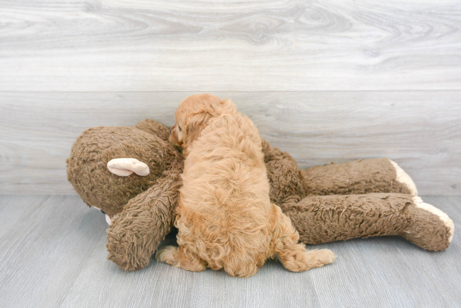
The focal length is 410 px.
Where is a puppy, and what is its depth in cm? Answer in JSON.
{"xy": [229, 197], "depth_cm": 58.0}
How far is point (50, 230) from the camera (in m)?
0.73
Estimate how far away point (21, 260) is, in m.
0.65
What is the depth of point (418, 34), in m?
0.74
